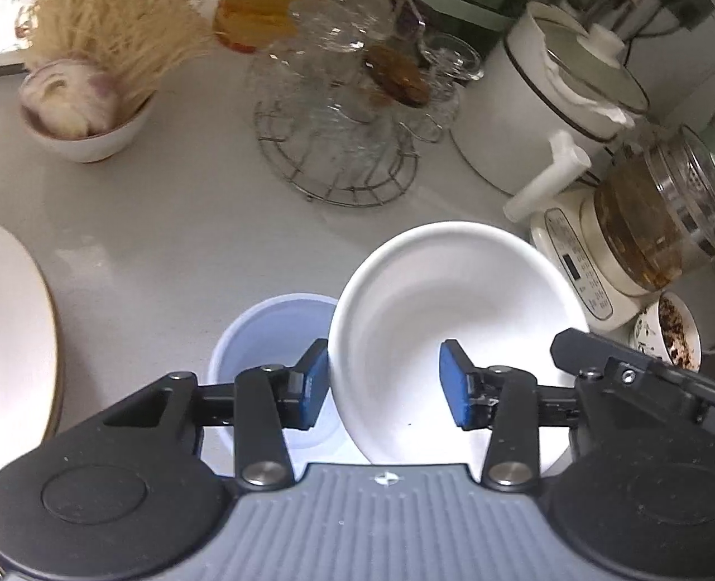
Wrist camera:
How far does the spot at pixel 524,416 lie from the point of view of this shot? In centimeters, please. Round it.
Roughly 8 centimetres.
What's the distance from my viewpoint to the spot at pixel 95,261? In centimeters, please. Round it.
Roughly 26 centimetres.
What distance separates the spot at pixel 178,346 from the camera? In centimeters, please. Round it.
Roughly 27 centimetres.
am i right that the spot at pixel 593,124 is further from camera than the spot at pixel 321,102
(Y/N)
Y.
